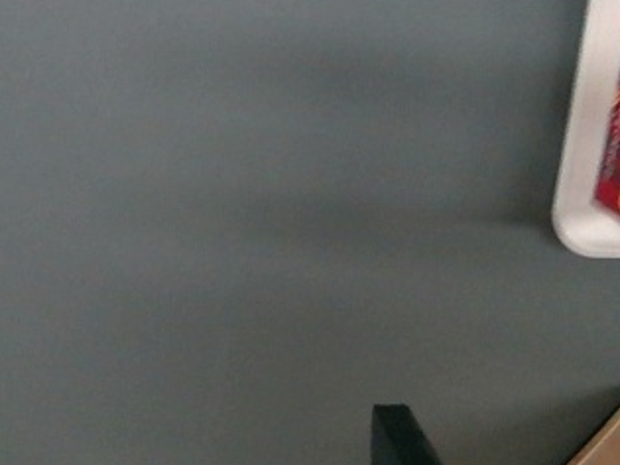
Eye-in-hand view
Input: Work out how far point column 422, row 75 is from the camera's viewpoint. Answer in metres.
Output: 0.496 meters
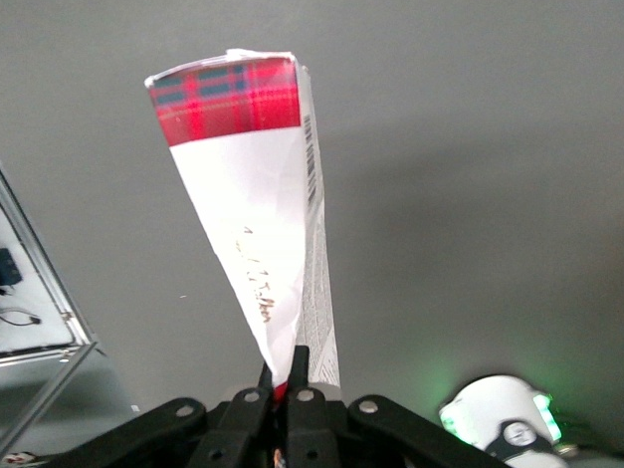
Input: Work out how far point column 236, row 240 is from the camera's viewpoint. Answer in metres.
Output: 0.128 meters
